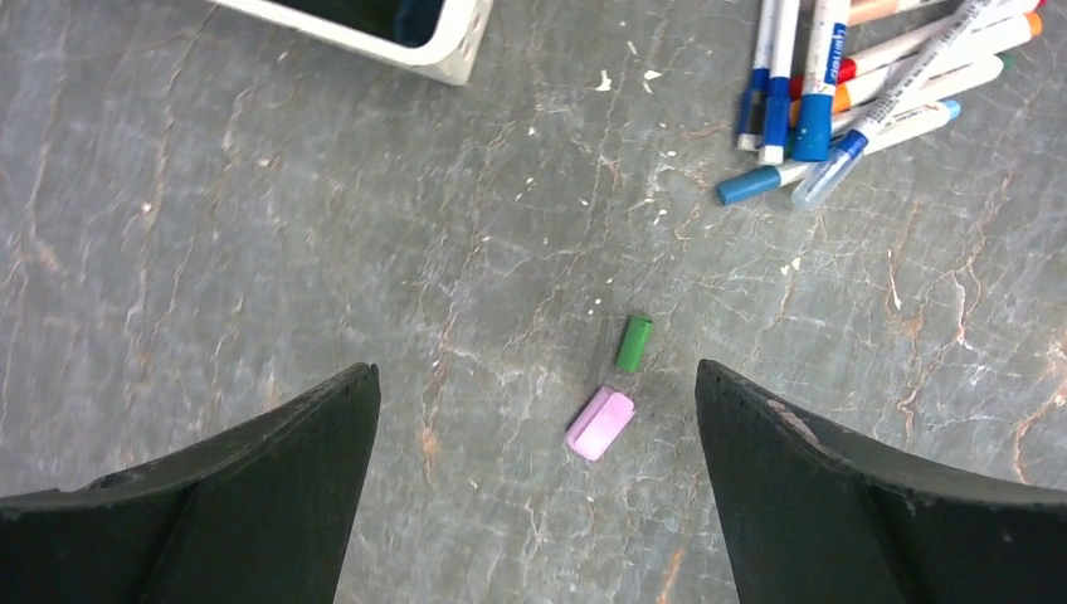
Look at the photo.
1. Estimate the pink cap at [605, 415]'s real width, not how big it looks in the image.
0.023m
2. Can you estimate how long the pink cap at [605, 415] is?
0.042m
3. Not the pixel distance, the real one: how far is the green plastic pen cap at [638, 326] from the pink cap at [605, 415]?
0.053m
